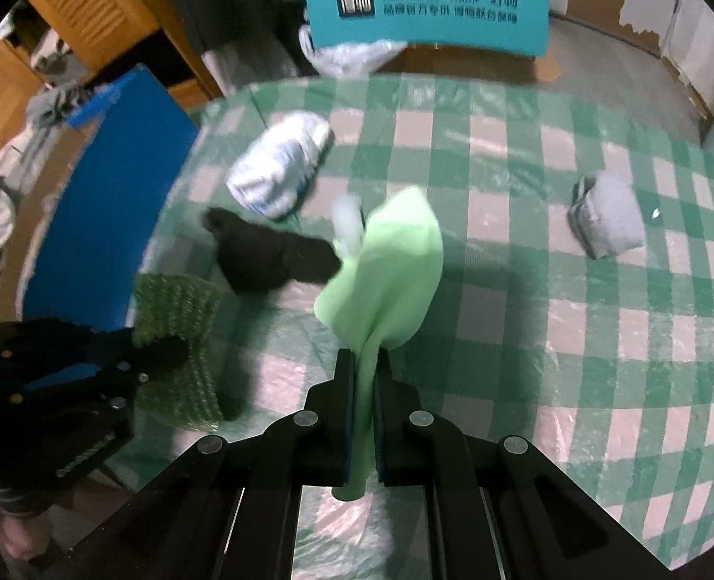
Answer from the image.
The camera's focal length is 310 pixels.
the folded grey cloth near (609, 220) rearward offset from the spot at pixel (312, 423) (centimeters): 5.9
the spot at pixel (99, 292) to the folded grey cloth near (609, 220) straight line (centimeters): 37.8
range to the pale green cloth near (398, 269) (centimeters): 12.7
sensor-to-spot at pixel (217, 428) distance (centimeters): 18.0
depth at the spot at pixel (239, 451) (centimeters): 6.8
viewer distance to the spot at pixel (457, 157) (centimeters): 20.6
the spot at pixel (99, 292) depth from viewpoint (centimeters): 19.3
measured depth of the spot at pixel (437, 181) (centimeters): 20.7
